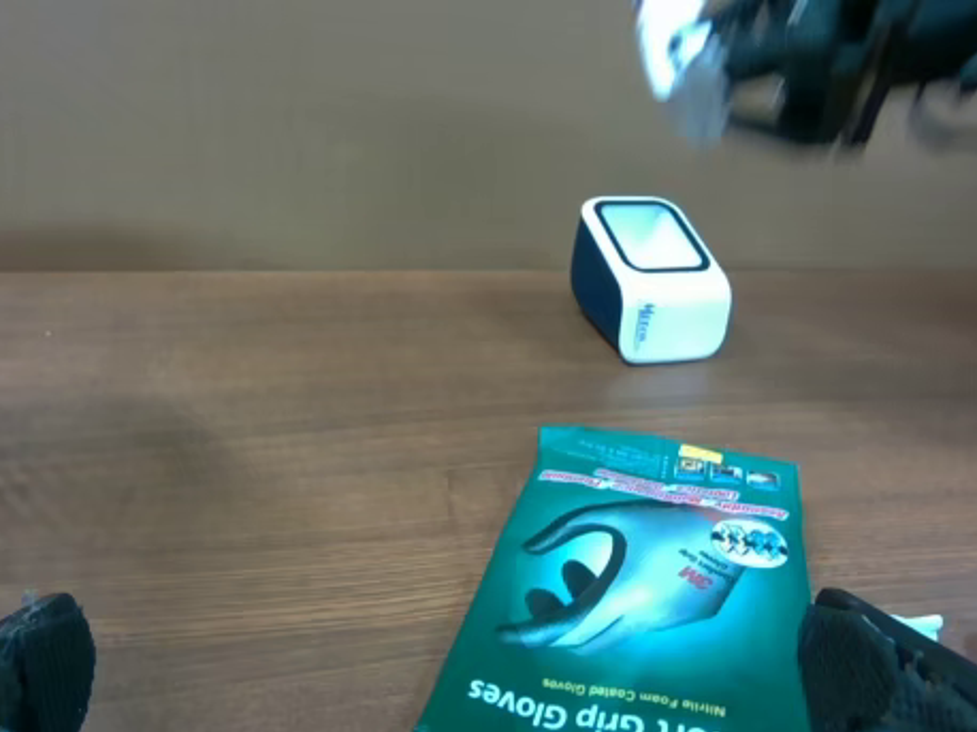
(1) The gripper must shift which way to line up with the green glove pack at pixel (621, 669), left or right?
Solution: right
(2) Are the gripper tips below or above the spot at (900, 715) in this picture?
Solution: above
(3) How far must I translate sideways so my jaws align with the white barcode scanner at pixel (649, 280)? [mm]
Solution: right by 136 millimeters
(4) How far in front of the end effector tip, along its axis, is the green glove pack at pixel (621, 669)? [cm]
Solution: around 11.3 centimeters
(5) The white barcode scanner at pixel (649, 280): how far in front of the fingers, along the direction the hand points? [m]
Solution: around 0.392 meters
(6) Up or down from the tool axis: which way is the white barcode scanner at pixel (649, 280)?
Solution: down
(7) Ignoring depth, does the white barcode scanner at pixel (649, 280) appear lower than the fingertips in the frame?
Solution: no
